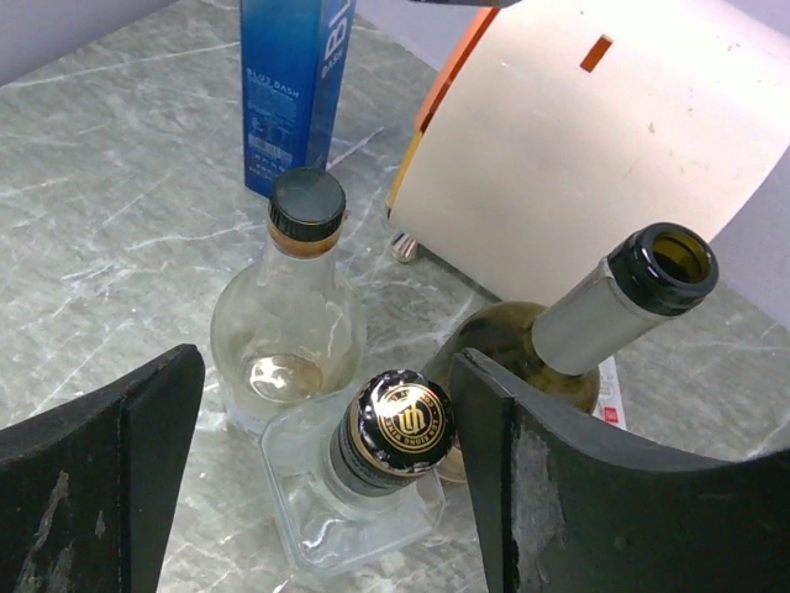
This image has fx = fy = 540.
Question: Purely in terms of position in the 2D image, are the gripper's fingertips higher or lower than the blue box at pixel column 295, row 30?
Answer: lower

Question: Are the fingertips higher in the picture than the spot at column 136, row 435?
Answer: yes

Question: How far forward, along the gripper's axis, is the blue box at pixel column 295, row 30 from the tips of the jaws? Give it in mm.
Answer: 262

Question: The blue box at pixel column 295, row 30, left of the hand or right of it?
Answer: left

